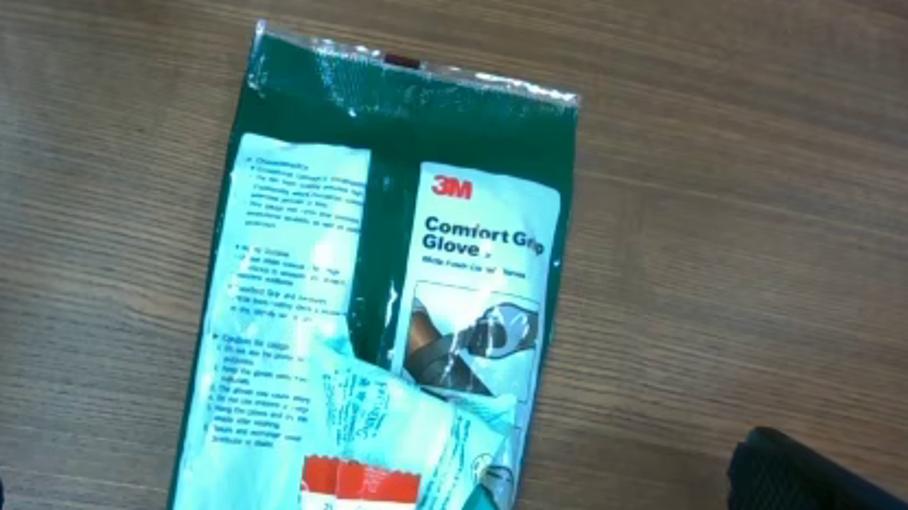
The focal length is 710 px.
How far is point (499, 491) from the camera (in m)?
0.25
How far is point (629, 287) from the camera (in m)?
0.30
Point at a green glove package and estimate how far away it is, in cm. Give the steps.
Position in the image: (390, 239)
Edges: (204, 316), (536, 372)
Span in pixels = sqrt((536 - 204)^2 + (372 - 316)^2) = 337 px
Actual span ≈ 12.5 cm
Depth = focal length * actual span / span in pixels = 710 * 12.5 / 337 = 26.3 cm
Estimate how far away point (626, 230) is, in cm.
30.0
